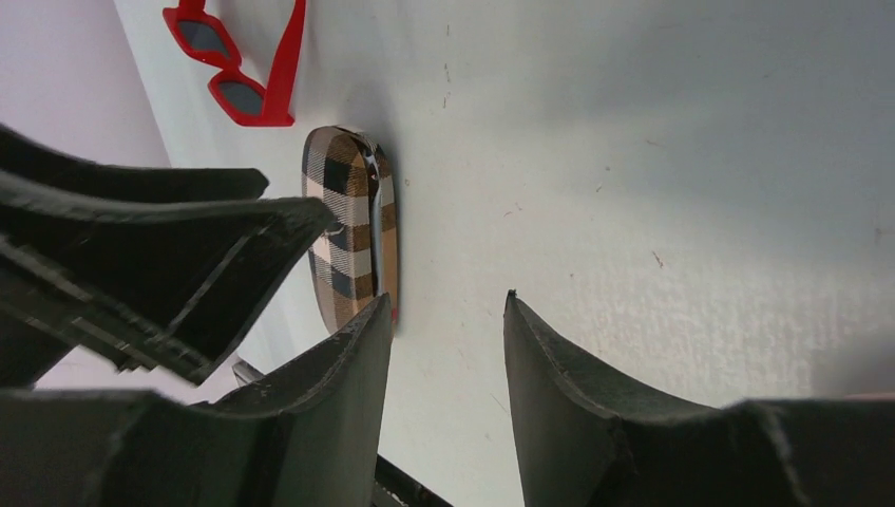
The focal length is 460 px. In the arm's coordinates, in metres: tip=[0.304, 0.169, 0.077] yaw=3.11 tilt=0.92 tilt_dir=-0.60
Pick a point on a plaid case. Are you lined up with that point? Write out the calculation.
Plaid case: at (340, 180)
Where the gripper would land if it went straight down: (568, 247)
Offset right in the picture ≈ -0.118 m
Offset up in the picture ≈ 0.009 m
Picture right, in the arm's axes = (cos(yaw), sin(yaw)) = (cos(3.11), sin(3.11)) = (-1.000, 0.032)
Picture up, in the arm's axes = (-sin(yaw), cos(yaw)) = (-0.032, -1.000)
Move = offset right × picture right + offset up × picture up = -0.118 × (-1.000, 0.032) + 0.009 × (-0.032, -1.000) = (0.118, -0.013) m
Target = tip + move = (0.304, 0.169) + (0.118, -0.013) = (0.422, 0.156) m
Distance to move = √(0.118² + (-0.013)²) = 0.119 m
Lined up (within 0.02 m)? 0.119 ≥ 0.02, so no
